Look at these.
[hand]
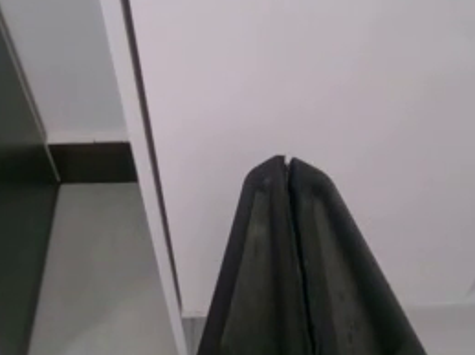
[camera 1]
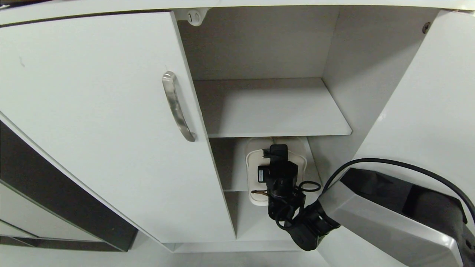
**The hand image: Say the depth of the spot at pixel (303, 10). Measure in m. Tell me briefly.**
0.302 metres.

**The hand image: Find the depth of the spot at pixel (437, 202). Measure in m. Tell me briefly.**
The depth is 0.431 metres.

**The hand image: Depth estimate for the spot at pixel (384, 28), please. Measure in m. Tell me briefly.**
0.313 metres, roughly.

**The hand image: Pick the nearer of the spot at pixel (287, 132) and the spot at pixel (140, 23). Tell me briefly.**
The spot at pixel (140, 23) is nearer the lens.

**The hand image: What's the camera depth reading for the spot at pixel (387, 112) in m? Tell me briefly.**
Close to 0.360 metres.

